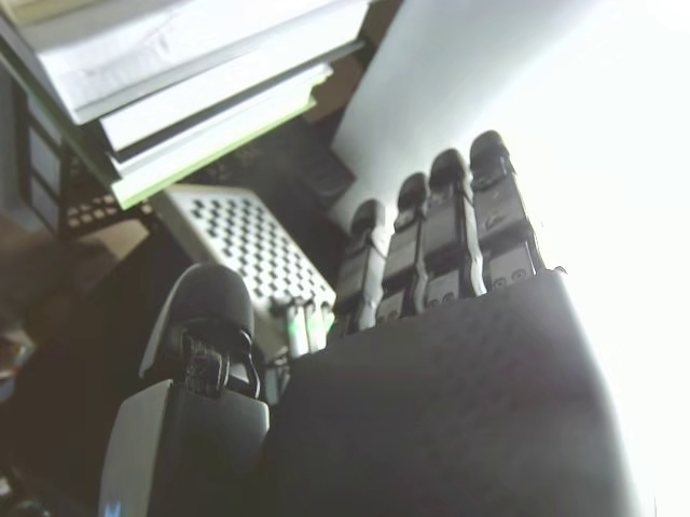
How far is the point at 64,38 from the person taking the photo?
0.357 feet
